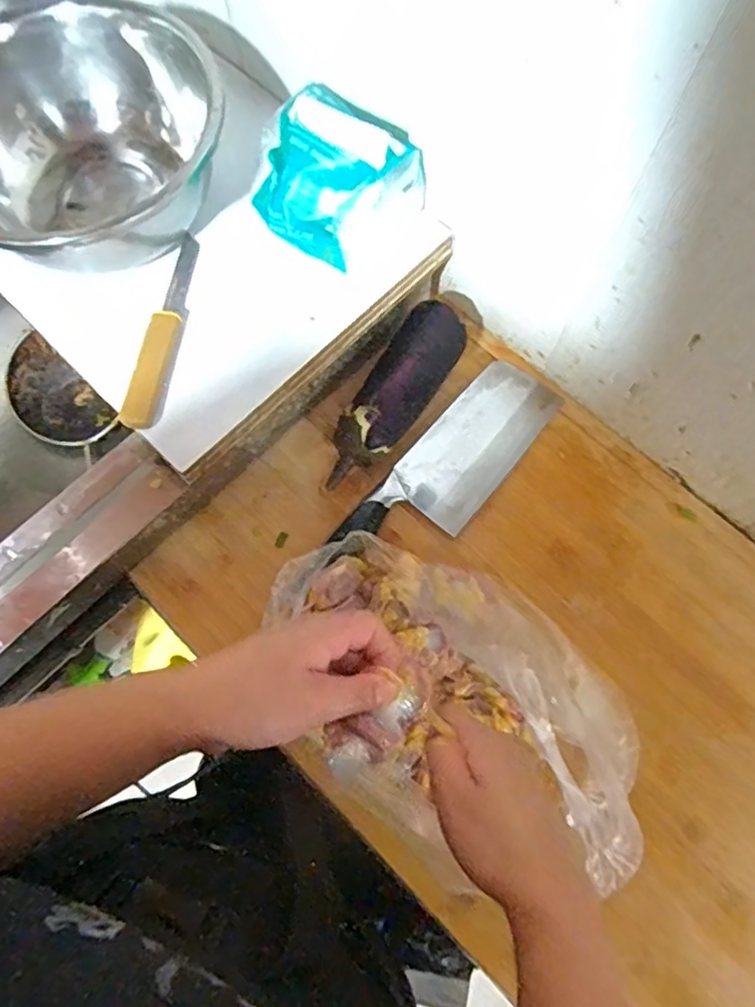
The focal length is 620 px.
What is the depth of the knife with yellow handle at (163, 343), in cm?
49.2
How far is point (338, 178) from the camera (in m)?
0.456
